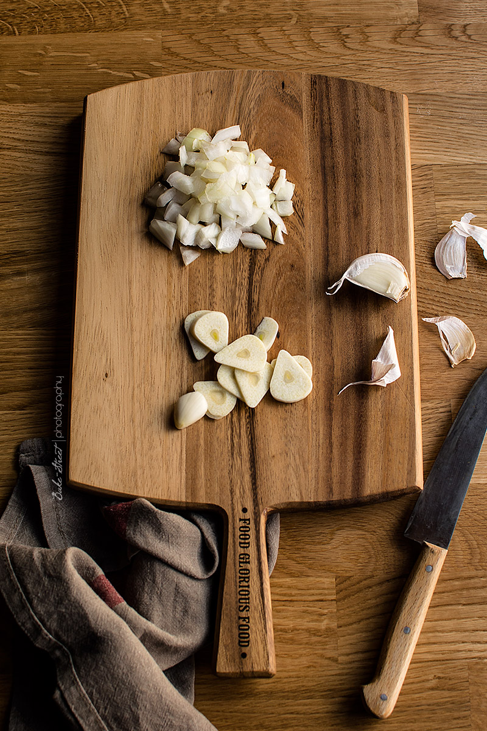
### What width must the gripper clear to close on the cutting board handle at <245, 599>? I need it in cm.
Somewhere near 2.9 cm.

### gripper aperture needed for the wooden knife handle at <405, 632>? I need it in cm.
roughly 1.8 cm

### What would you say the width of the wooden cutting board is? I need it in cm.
That'd be about 21.1 cm.

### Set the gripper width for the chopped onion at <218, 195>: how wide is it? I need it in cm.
Something like 8.9 cm.

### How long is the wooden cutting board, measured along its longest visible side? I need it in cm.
Probably 37.6 cm.

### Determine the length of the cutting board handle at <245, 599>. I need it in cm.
Somewhere around 10.2 cm.

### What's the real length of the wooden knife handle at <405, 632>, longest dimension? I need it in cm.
Roughly 10.7 cm at its longest.

